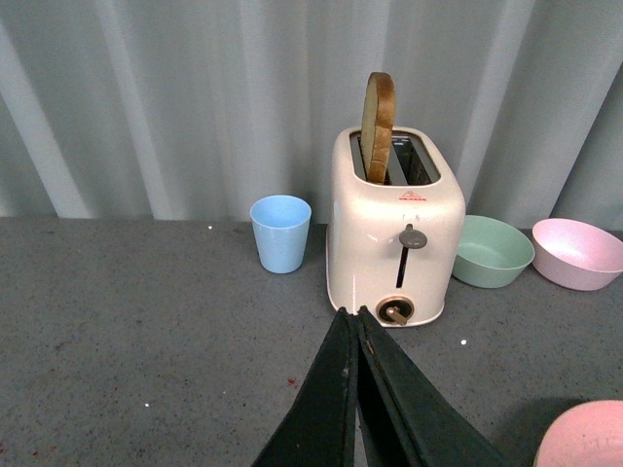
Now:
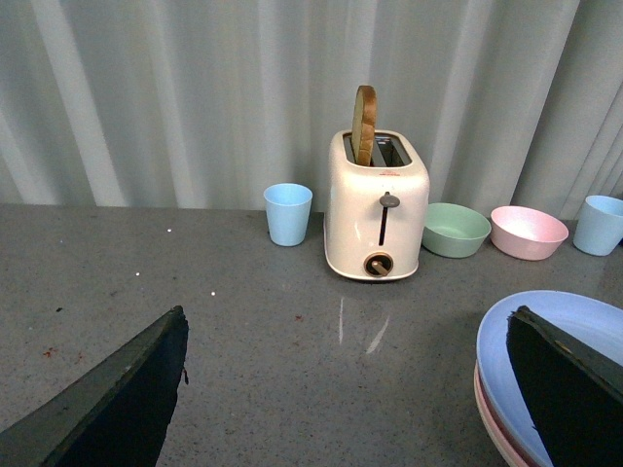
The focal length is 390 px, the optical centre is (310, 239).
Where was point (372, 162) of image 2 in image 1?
[388, 177]
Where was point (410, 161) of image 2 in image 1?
[438, 175]
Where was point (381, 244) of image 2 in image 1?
[399, 286]
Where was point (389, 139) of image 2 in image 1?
[408, 139]
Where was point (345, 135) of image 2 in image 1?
[352, 135]
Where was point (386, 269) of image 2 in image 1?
[405, 316]
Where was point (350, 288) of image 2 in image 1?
hidden
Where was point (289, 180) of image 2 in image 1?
[284, 187]
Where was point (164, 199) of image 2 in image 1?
[137, 209]
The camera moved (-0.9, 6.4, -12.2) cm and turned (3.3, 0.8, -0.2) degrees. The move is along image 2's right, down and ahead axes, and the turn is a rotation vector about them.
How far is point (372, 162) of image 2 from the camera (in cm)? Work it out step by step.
Same point in image 1: (388, 177)
Lens distortion: small
Corrected for the turn = (388, 177) rotated by (-3.3, -0.8, 0.2) degrees = (382, 200)
Shift in y = 200 - 162 = 38 px
Pixels from centre = 200 - 239 = -39 px
Depth = (focal length × move down - pixels from centre × move ahead) / shift = (390 × 6.4 - (-39) × (-12.2)) / 38 = (2496 - 475.8) / 38 = 2020.2 / 38 = 53.2 cm
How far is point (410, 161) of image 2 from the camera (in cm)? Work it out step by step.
Same point in image 1: (438, 175)
Lens distortion: small
Corrected for the turn = (438, 175) rotated by (-3.3, -0.8, 0.2) degrees = (431, 199)
Shift in y = 199 - 161 = 38 px
Pixels from centre = 199 - 239 = -40 px
Depth = (focal length × move down - pixels from centre × move ahead) / shift = (390 × 6.4 - (-40) × (-12.2)) / 38 = (2496 - 488) / 38 = 2008 / 38 = 52.8 cm
